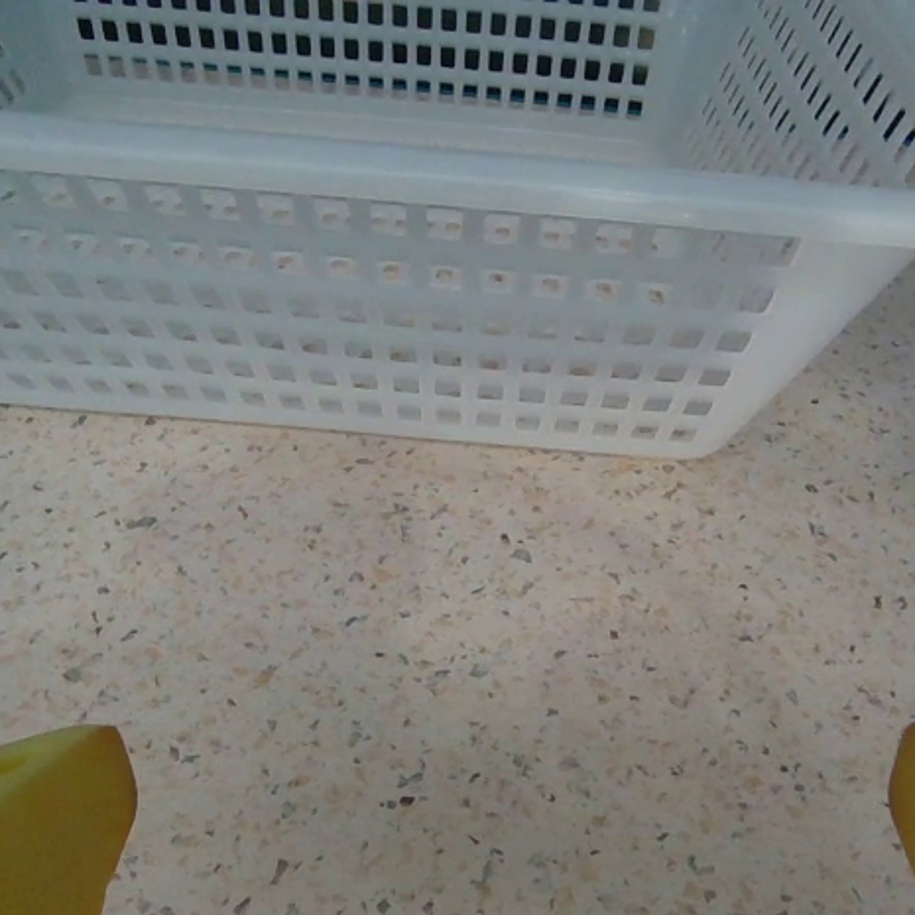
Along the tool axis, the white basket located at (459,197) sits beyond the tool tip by 6.4 cm.
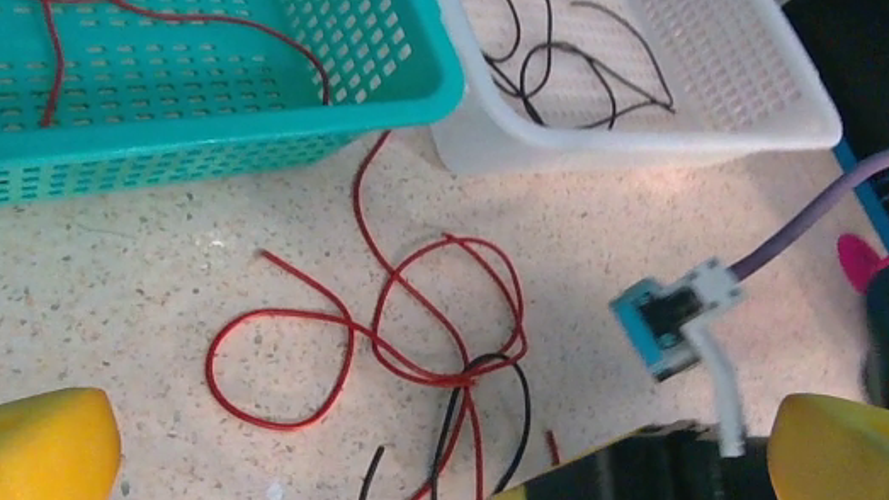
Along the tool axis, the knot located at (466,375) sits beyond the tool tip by 20.3 cm.
